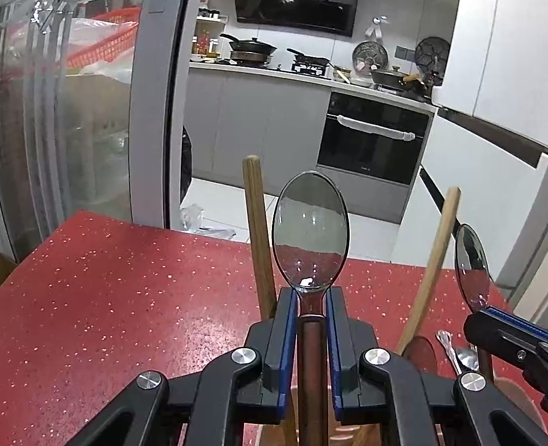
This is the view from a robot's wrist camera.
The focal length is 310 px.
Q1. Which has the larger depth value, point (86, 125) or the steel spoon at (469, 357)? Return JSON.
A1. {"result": "point (86, 125)"}

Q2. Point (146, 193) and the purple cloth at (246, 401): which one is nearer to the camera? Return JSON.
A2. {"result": null}

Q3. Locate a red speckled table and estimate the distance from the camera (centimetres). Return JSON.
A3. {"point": [83, 300], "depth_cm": 32}

